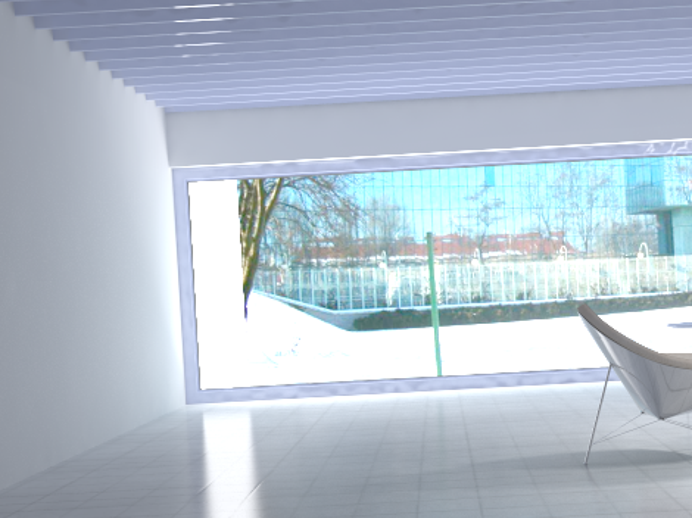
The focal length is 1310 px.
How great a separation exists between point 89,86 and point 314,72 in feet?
5.60

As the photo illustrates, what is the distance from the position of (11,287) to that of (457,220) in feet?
21.3

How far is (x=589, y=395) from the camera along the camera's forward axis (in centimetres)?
971

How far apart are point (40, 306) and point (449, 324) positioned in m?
5.99

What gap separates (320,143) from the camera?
36.1 feet

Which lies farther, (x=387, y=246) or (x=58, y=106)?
(x=387, y=246)

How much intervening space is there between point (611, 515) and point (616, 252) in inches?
319

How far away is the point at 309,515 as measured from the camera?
513 centimetres

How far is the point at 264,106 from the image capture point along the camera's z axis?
11017 mm

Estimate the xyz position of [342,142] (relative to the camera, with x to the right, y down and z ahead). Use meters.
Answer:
(-0.02, -0.97, 11.00)

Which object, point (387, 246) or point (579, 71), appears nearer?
point (579, 71)

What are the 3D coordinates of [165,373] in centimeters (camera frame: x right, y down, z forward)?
(-142, 91, 1043)

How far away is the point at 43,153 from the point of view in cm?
758

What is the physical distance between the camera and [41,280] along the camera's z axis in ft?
24.2

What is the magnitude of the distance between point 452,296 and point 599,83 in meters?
2.81

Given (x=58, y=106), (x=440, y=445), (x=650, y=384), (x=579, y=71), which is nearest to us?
(x=650, y=384)

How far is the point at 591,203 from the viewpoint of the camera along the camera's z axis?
12593 mm

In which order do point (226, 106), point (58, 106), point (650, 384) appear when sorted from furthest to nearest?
point (226, 106) > point (58, 106) > point (650, 384)

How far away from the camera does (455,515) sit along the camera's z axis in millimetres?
4909

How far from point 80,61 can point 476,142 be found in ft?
12.1

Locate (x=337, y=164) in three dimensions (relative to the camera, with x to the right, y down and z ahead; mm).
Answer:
(-62, -799, 11127)

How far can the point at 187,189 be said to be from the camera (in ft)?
36.9

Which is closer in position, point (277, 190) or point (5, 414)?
point (5, 414)
